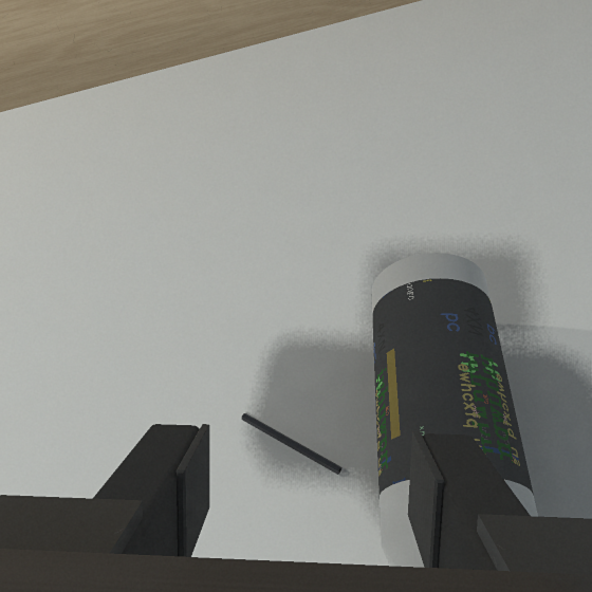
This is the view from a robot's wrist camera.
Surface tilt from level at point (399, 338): 39 degrees
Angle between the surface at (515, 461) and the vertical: 44 degrees
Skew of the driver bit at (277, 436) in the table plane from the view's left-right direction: 32 degrees
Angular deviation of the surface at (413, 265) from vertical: 72 degrees
